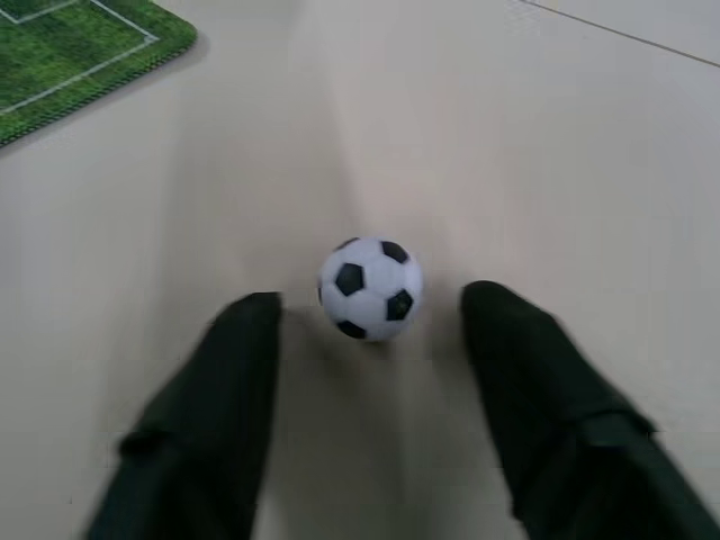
Prompt: Which would the camera see as farther away: the spot at pixel 473,268 or the spot at pixel 365,433?
Response: Comparing the spot at pixel 365,433 and the spot at pixel 473,268, the more distant object is the spot at pixel 473,268.

Prompt: distance camera the tiny white black-patched soccer ball seen at 369,288
Measure in centimetres.
Response: From the viewpoint of this photo, the tiny white black-patched soccer ball seen at 369,288 is 8.7 centimeters away.

Prompt: Report the depth value at the spot at pixel 82,455. Measure in centimetres.
Response: In this image, the depth of the spot at pixel 82,455 is roughly 8.9 centimeters.

Prompt: What distance is there between the tiny white black-patched soccer ball seen at 369,288 and the spot at pixel 473,268 in centimetres?
Response: The vector from the tiny white black-patched soccer ball seen at 369,288 to the spot at pixel 473,268 has a length of 3.7 centimeters.

Prompt: Is the spot at pixel 712,383 or the spot at pixel 117,87 the nearer one?
Response: Of the spot at pixel 712,383 and the spot at pixel 117,87, the one in front from the camera's view is the spot at pixel 712,383.

Prompt: Looking at this photo, is the spot at pixel 219,38 or the spot at pixel 350,177 farther from where the picture was taken?
Response: Comparing the spot at pixel 219,38 with the spot at pixel 350,177, the object at greater depth is the spot at pixel 219,38.

